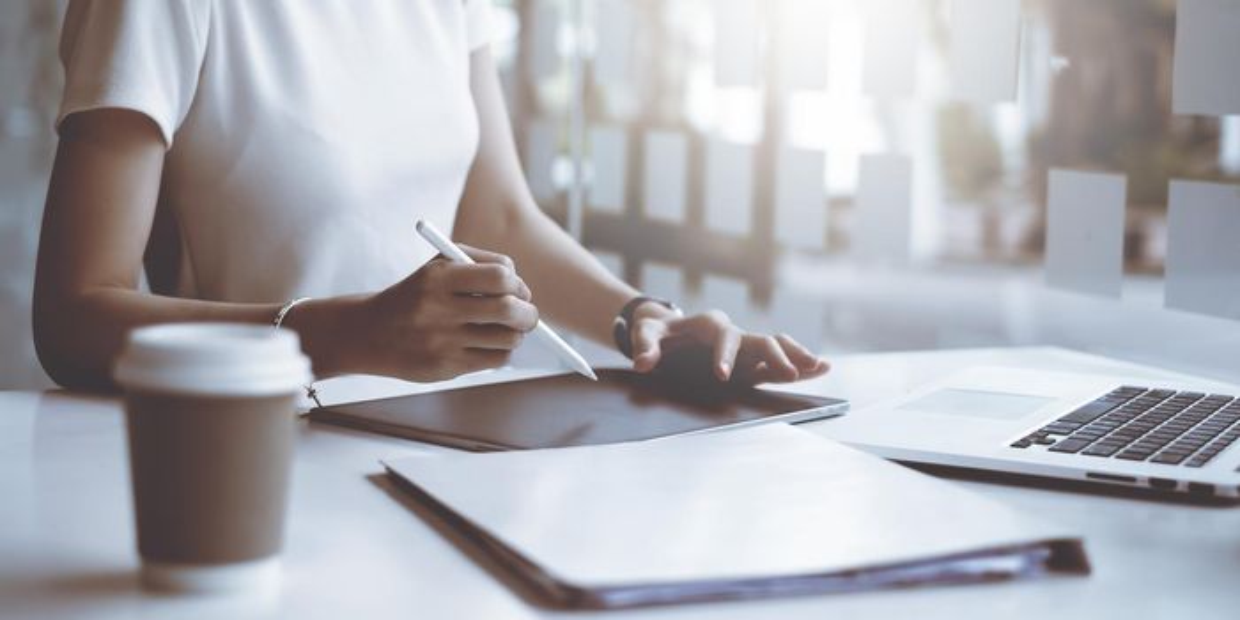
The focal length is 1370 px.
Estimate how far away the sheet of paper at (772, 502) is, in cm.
74.4
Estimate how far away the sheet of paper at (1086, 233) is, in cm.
167.9
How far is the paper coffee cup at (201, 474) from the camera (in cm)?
60.4
